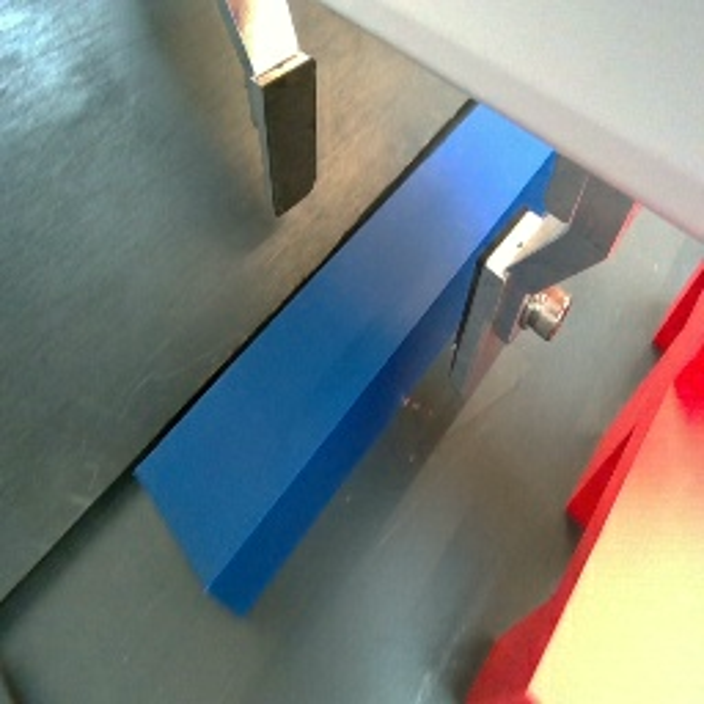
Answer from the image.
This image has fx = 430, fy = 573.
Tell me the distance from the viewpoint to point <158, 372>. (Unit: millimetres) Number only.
164

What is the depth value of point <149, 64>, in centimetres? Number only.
16.2

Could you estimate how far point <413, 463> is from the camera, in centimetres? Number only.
16.4

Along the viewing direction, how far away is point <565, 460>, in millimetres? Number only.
161

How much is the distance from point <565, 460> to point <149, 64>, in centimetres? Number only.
19.3

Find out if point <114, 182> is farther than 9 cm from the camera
yes

